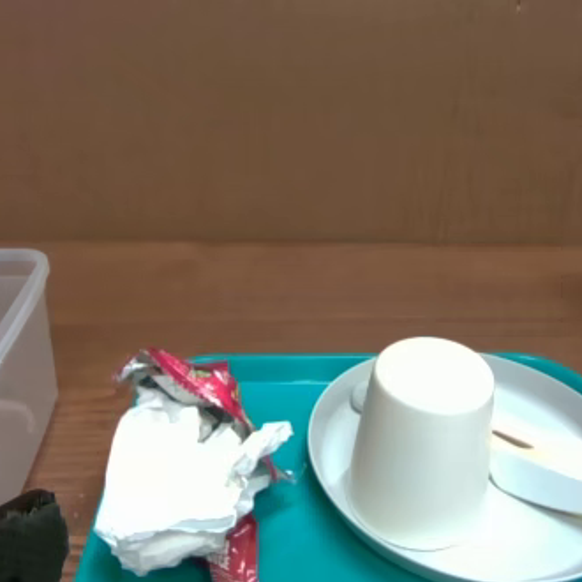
Prompt: Suppose the white plate near (535,547) and a cup placed at the exact middle of the image trade positions. Which way does the cup travel, right or left?
Response: right

Prompt: The white plate near (535,547) would end up on which side, left or right, if the picture were turned through 180°?
Response: left

